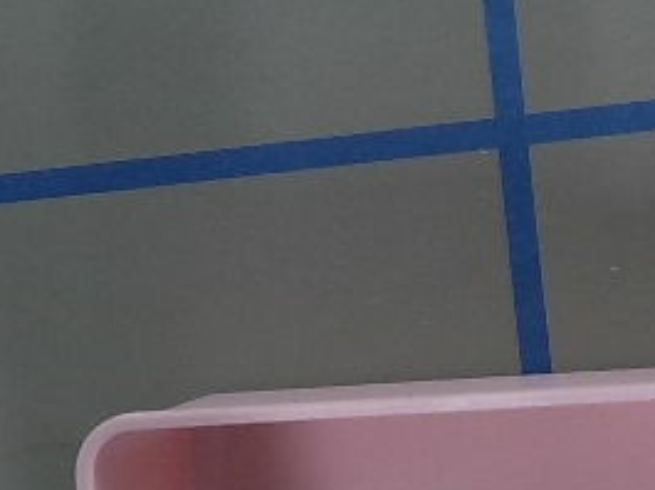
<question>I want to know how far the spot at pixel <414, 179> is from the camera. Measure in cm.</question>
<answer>39.0</answer>
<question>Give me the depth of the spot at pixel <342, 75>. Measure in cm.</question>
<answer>39.0</answer>
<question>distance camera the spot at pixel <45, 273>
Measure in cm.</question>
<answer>39.6</answer>
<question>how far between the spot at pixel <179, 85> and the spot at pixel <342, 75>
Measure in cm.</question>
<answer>5.7</answer>
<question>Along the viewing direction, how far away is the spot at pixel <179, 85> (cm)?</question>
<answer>39.3</answer>
